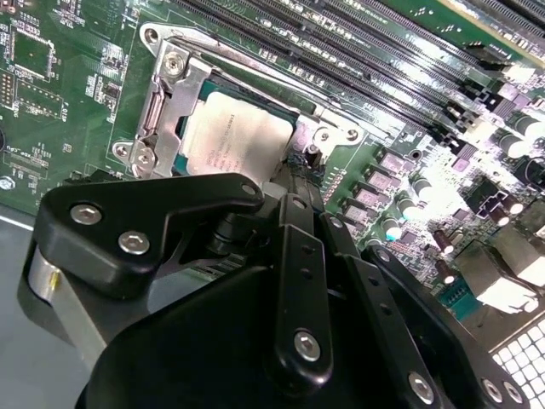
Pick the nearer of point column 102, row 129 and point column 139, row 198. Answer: Point column 139, row 198
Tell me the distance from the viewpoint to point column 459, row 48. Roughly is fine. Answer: Roughly 5 in
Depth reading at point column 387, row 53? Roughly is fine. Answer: Roughly 5 in
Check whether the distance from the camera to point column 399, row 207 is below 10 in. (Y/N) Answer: Y
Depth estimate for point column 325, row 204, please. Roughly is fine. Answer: Roughly 7 in
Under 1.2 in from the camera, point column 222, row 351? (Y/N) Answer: N
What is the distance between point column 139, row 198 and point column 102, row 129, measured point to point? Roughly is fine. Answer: Roughly 4 in
